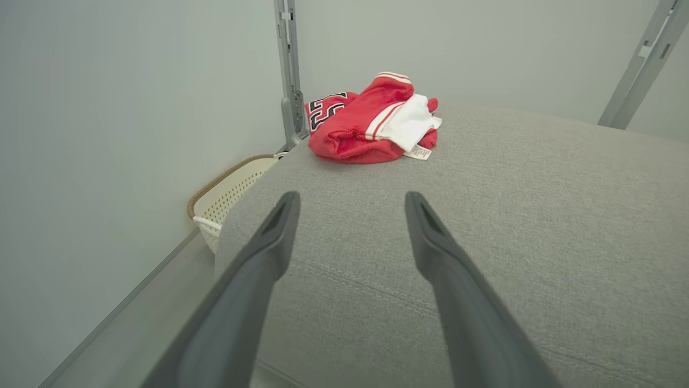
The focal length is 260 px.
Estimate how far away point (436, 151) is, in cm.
35.4
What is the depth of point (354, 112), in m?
0.371
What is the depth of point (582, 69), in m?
0.663
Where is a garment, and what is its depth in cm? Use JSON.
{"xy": [372, 120], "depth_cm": 35.7}
